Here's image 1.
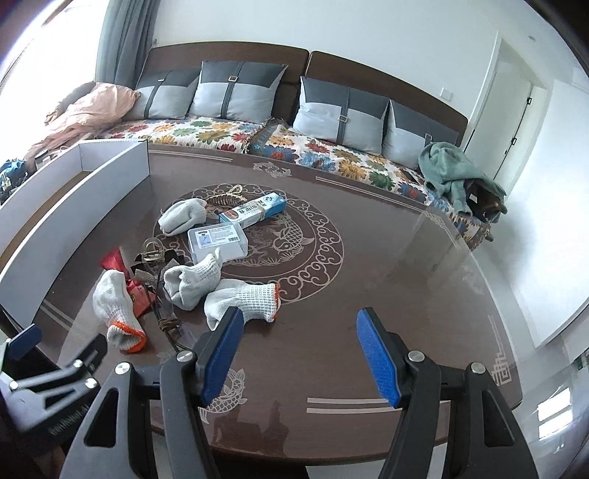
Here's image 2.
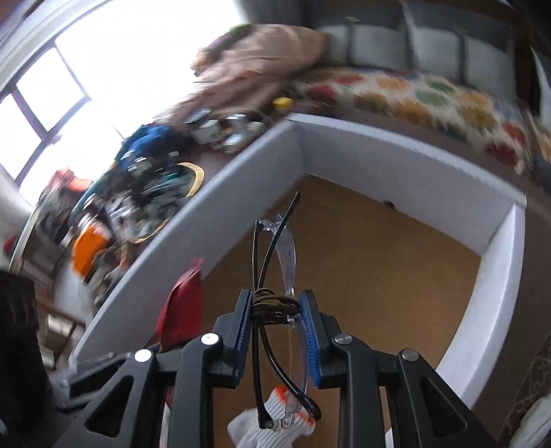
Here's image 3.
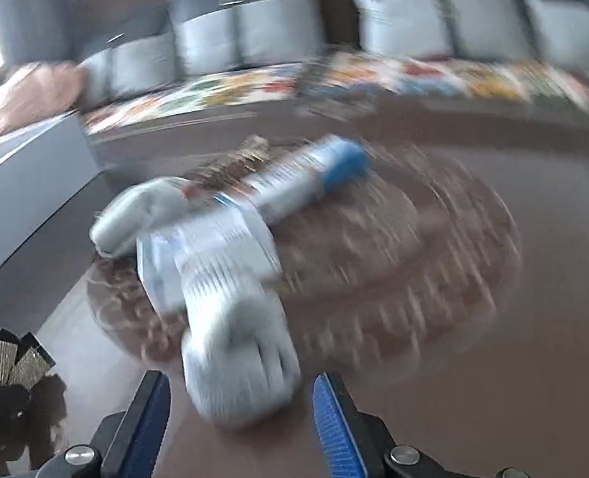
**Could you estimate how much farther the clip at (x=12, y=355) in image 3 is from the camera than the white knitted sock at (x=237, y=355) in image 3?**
4 cm

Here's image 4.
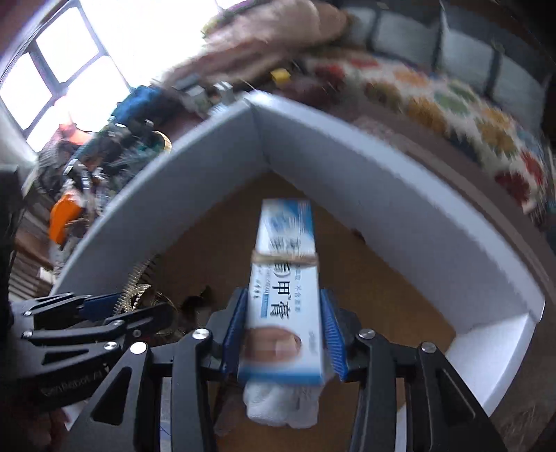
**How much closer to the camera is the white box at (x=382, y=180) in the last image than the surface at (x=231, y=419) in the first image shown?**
7 cm

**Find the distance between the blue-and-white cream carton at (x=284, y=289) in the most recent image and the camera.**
11 cm

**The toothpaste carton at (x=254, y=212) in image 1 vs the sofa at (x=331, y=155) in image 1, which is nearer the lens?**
the toothpaste carton

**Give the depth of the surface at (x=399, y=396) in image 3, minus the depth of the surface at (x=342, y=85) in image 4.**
-39 cm

